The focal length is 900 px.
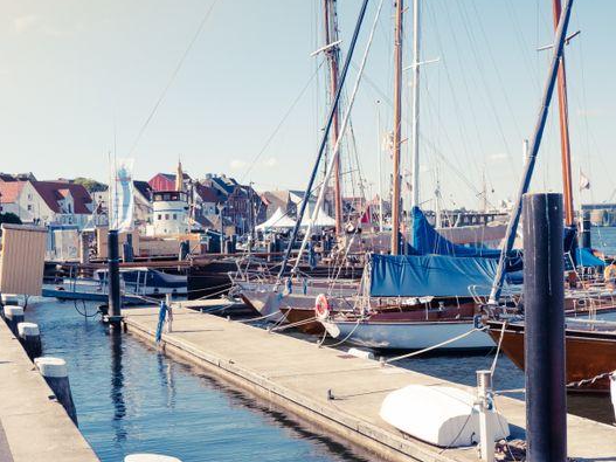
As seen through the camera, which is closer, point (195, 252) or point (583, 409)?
point (583, 409)

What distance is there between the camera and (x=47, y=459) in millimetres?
9195

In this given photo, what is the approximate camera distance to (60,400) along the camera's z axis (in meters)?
13.6

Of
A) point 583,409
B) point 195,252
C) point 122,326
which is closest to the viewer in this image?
point 583,409

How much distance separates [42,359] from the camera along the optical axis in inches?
560

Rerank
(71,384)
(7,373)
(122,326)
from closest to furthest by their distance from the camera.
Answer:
1. (7,373)
2. (71,384)
3. (122,326)

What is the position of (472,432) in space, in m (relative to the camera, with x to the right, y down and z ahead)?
(2.24, 2.73, 12.19)

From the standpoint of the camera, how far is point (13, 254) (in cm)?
3844

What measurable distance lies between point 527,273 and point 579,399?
12155 millimetres

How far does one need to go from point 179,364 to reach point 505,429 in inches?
550

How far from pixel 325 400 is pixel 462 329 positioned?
39.6 ft

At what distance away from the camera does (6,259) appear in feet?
125

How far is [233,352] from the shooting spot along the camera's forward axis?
2257cm

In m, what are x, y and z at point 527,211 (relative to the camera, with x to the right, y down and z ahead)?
(2.13, -0.19, 8.70)

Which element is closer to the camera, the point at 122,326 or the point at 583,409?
the point at 583,409

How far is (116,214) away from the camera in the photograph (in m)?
56.5

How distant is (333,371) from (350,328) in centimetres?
802

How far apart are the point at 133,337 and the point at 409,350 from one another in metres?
9.49

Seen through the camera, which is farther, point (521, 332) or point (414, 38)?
point (414, 38)

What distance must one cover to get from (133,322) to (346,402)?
17.6 meters

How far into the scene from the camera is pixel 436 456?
1187cm

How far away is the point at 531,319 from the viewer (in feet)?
28.4

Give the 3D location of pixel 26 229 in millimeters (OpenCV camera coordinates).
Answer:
(-12164, -44, 39124)
